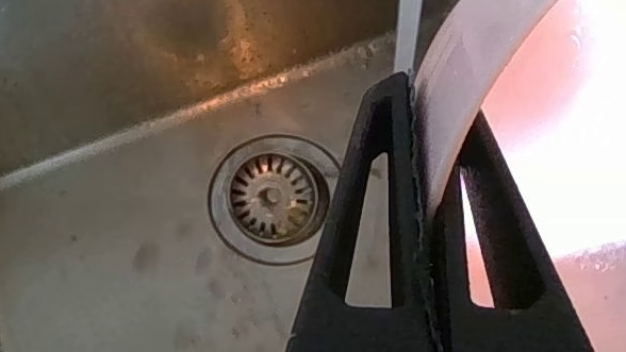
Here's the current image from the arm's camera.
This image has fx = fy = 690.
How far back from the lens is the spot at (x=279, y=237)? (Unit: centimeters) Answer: 56.5 cm
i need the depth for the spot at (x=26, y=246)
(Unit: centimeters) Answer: 54.7 cm
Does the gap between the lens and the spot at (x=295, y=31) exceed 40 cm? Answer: yes
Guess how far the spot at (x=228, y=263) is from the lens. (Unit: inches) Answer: 21.8 in
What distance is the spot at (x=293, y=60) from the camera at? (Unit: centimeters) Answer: 61.4 cm
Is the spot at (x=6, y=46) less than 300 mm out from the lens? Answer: no
